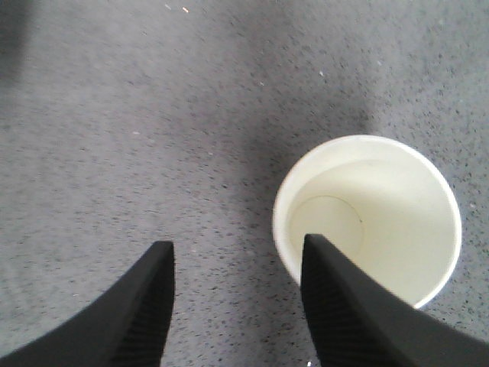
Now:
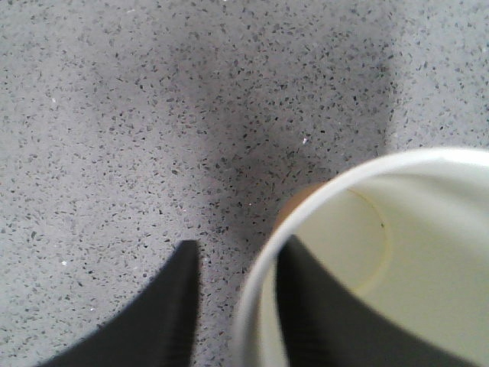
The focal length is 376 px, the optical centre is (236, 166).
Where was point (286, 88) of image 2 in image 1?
[299, 136]
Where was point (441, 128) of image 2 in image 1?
hidden
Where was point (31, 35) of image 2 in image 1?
[142, 101]
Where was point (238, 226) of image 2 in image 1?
[265, 224]
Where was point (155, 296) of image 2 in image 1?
on the gripper
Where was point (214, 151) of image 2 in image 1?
[251, 174]
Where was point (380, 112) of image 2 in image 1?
hidden
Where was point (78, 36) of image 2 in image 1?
[170, 103]
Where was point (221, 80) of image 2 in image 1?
[258, 130]
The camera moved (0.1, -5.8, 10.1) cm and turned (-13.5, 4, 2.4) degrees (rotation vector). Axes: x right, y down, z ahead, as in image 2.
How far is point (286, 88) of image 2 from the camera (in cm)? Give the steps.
Match in image 1: (299, 136)
Lens distortion: small
With the camera's turn undone = (299, 136) rotated by (13.5, -4, -2.4) degrees = (271, 42)
Disparity in y = 42 - 88 = -46 px
Pixels from centre = 42 - 166 = -124 px
Depth = (focal length × move down - pixels from centre × move ahead) / disparity = (376 × (-5.8) - (-124) × 10.1) / (-46) = (-2180.8 - (-1252.4)) / (-46) = -928.4 / (-46) = 20.2 cm
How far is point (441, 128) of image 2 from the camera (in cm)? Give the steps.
Match in image 1: hidden, so can't triangulate
Estimated depth ≈ 20.3 cm
